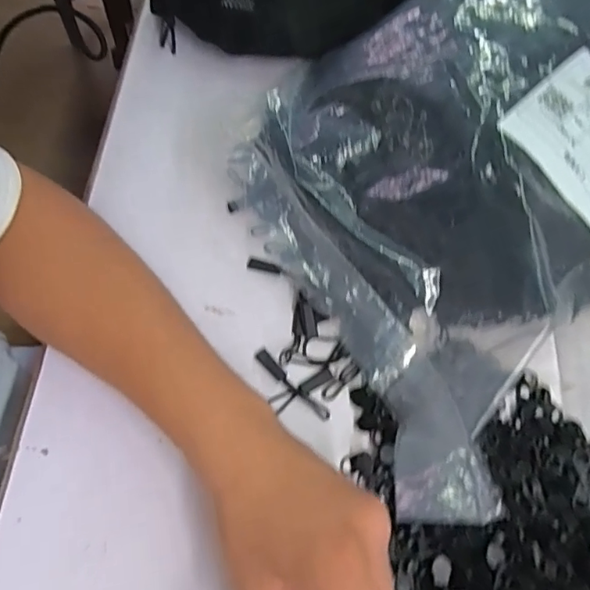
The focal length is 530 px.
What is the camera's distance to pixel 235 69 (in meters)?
0.421

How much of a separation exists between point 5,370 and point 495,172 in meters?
0.400

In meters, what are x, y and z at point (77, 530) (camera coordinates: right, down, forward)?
(-0.126, 0.132, 0.321)

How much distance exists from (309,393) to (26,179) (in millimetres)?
224

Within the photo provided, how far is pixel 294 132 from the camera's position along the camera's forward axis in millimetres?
351

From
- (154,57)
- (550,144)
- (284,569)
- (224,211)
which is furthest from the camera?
(154,57)

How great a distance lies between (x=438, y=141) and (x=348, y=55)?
0.392 feet

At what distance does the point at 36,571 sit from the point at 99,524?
0.038 metres

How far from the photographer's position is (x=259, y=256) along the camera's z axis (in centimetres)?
38.3

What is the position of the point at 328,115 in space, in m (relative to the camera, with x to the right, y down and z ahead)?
(0.024, -0.130, 0.361)

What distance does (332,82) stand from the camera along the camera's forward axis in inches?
14.71

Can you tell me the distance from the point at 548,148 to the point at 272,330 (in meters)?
0.208

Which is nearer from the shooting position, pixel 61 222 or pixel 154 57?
pixel 61 222

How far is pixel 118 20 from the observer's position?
1.155 meters

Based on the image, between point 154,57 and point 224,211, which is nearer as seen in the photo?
point 224,211

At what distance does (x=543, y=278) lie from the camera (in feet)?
0.957

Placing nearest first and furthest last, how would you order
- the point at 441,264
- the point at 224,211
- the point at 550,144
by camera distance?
the point at 550,144 → the point at 441,264 → the point at 224,211

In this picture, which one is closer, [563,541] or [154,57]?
[563,541]

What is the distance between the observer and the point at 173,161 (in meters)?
0.398

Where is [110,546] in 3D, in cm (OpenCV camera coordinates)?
(-10.6, 14.1, 32.1)

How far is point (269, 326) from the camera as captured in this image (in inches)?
14.52

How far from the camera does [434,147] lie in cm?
31.5

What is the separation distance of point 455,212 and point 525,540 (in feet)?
0.635
